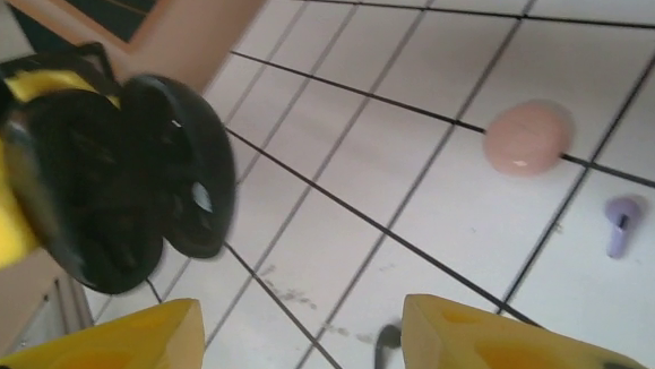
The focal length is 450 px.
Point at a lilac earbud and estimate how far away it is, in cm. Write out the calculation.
Location: (623, 212)
Opposite edges: (623, 197), (623, 254)
Size in pixels = 254 - 197 = 57 px
True size ≈ 3.1 cm
Depth = focal length · true size / size in pixels = 450 · 3.1 / 57 = 24.5 cm
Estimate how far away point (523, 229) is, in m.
0.277
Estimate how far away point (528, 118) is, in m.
0.288
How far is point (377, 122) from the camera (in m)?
0.402
